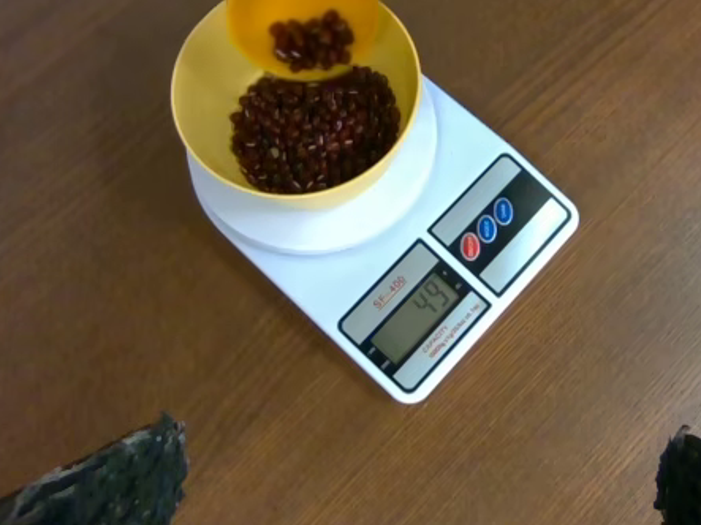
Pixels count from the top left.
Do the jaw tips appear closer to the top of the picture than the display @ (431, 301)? no
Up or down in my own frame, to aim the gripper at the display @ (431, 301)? down
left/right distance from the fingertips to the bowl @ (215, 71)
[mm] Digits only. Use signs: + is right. -111
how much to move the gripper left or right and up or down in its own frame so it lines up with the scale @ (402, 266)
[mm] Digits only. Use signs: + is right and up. (-15, -50)
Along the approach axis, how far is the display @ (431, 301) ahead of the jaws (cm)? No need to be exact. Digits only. 18
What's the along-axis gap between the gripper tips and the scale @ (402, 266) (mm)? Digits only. 190
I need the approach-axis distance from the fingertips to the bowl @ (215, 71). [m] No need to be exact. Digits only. 0.22
